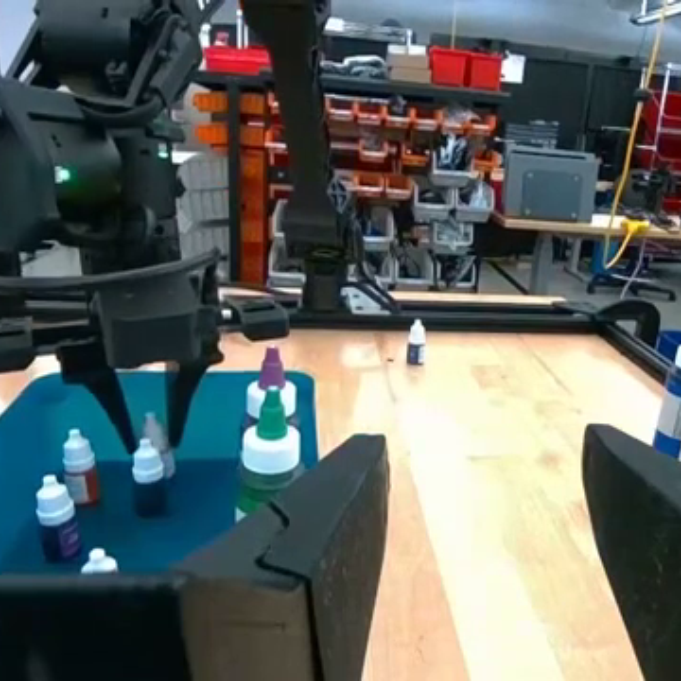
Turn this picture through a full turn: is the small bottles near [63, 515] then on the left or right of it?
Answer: Left.
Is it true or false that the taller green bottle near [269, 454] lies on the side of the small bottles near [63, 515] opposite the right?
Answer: False.
